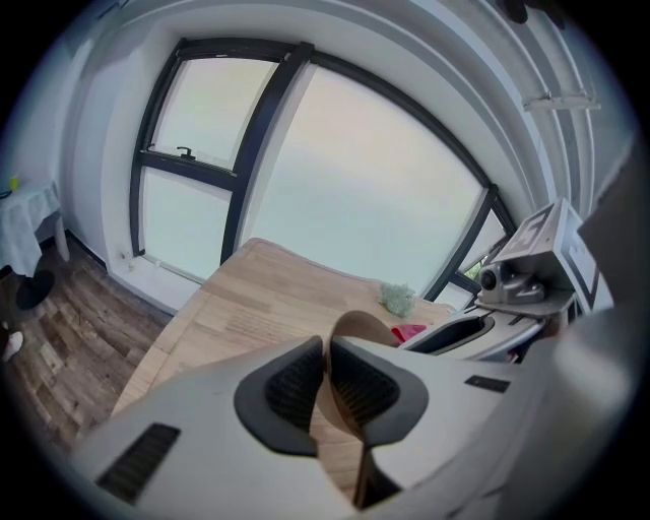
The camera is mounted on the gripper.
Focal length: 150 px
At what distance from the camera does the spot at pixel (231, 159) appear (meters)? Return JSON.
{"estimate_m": 0.713}
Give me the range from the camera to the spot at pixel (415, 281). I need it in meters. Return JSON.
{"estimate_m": 1.172}
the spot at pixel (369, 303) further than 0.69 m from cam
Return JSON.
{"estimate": false}
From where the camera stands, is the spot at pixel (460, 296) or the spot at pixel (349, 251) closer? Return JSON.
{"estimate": "spot at pixel (349, 251)"}
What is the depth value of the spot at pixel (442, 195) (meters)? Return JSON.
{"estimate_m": 0.886}
